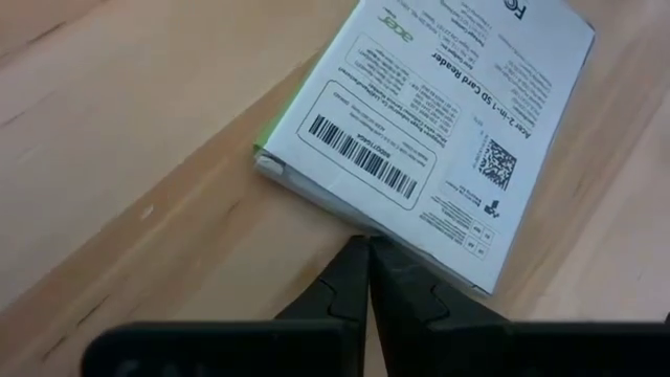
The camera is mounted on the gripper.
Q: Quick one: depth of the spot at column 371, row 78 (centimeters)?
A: roughly 10.0 cm
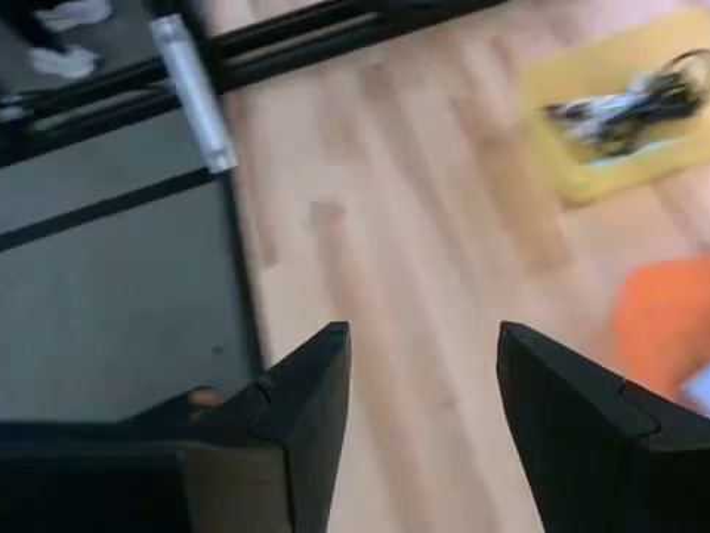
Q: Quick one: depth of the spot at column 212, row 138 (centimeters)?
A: roughly 49.6 cm
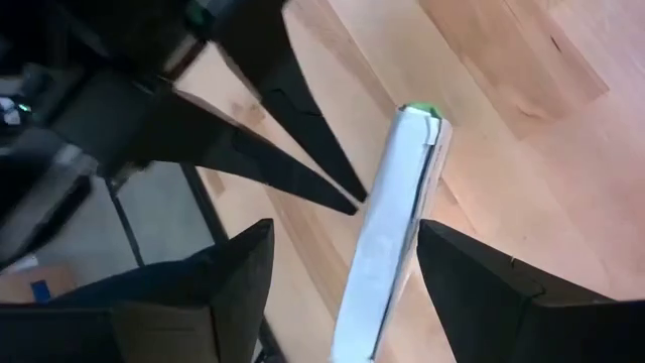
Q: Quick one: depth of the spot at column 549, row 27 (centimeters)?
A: roughly 15.8 cm
